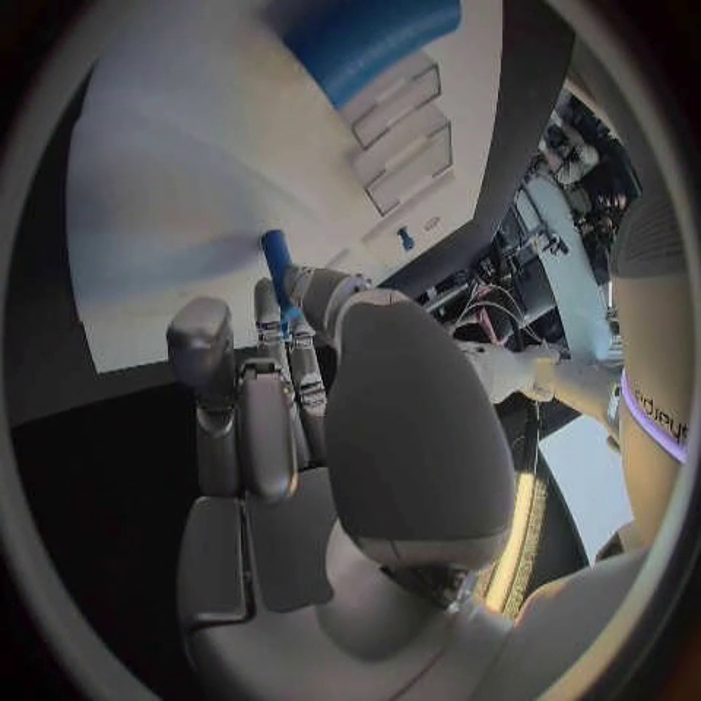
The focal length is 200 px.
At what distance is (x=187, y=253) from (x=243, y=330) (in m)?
0.147

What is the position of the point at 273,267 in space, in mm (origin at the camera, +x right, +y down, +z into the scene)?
(-46, -42, 117)

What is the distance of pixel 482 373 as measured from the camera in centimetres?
33.8

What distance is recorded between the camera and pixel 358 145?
0.099 meters

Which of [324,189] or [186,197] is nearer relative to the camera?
[186,197]

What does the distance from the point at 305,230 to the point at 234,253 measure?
0.189ft

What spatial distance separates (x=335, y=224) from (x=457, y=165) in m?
0.132

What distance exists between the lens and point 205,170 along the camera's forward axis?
6.6 cm

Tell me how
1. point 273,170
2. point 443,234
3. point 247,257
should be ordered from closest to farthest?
point 273,170
point 247,257
point 443,234

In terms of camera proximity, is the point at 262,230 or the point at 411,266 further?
the point at 411,266

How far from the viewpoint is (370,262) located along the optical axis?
0.250 meters

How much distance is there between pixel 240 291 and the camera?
0.166 meters

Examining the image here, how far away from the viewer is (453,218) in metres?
0.240

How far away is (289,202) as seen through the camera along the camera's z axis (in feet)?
0.376

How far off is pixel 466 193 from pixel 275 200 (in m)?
0.232

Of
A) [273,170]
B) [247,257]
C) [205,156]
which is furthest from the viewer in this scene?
[247,257]

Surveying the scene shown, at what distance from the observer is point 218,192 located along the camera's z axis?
0.080 m

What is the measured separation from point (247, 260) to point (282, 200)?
5.0 cm

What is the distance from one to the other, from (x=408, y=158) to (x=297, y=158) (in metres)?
0.072

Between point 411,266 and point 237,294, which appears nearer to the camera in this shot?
point 237,294

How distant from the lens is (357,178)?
4.79 inches

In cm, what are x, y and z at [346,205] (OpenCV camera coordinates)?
(0.1, -9.3, 14.3)

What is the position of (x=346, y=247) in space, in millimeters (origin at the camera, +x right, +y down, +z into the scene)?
(1, -86, 197)
